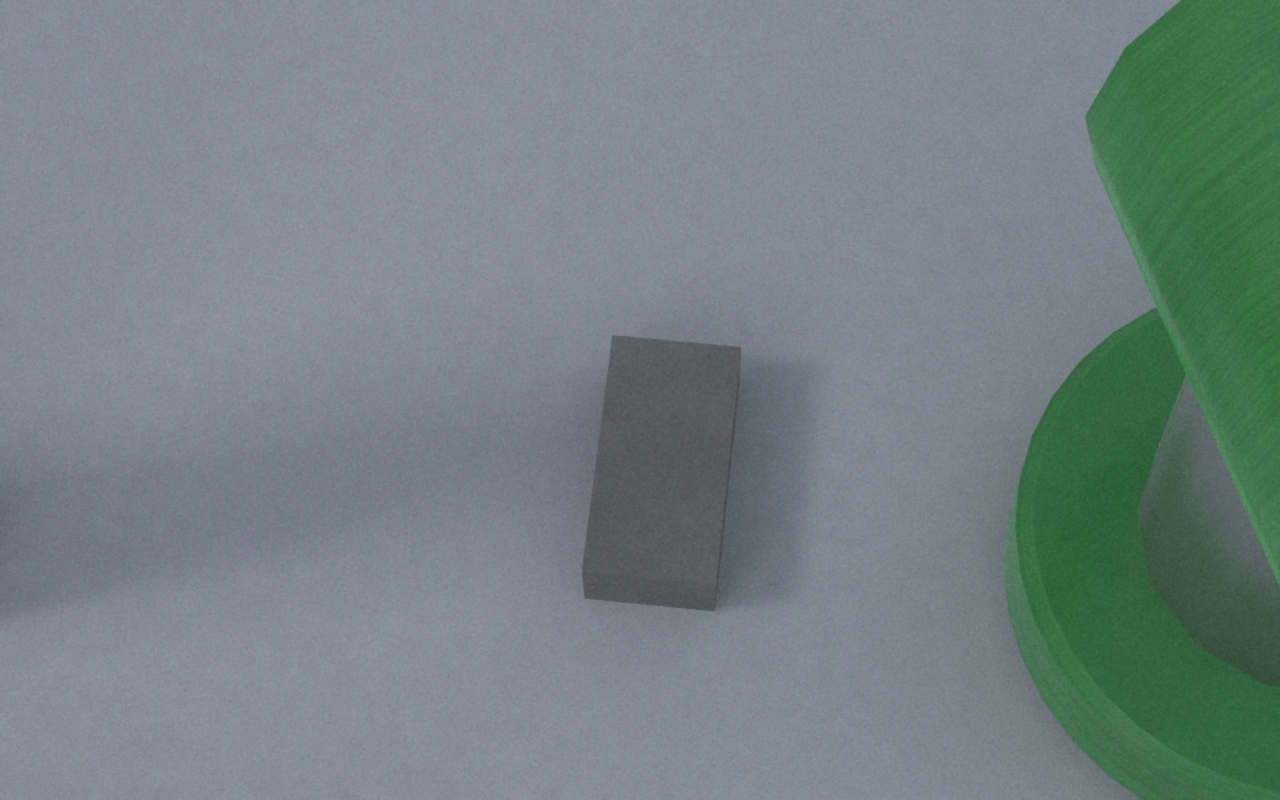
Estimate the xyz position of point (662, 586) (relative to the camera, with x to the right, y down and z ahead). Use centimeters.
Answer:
(0.6, 4.7, 66.2)

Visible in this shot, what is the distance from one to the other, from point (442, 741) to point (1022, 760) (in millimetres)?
145

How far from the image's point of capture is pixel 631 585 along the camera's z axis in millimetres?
664

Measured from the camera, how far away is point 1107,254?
0.716 metres

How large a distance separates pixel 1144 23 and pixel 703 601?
21.7 cm

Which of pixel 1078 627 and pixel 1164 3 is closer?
pixel 1078 627

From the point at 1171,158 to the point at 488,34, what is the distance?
28.4 cm

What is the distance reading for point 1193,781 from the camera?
2.036 ft

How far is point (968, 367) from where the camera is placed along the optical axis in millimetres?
702

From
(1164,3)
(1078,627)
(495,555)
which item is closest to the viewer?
(1078,627)

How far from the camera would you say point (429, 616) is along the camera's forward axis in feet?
2.216

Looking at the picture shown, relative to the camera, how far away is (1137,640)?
63.2cm

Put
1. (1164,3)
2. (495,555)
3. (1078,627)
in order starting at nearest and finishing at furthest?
(1078,627)
(495,555)
(1164,3)

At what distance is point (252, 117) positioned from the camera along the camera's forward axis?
29.10 inches

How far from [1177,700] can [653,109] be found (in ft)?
0.742

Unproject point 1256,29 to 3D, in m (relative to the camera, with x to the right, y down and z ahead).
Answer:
(0.117, -0.070, 0.499)

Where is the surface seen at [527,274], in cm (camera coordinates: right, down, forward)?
(-3.1, -3.4, 71.6)

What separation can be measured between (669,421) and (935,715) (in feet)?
0.329

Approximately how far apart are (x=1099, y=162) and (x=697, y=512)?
16.1 centimetres

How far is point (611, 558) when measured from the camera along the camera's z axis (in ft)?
2.167

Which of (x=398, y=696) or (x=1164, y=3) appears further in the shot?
(x=1164, y=3)

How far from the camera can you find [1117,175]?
534 mm

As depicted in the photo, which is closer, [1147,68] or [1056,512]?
[1147,68]
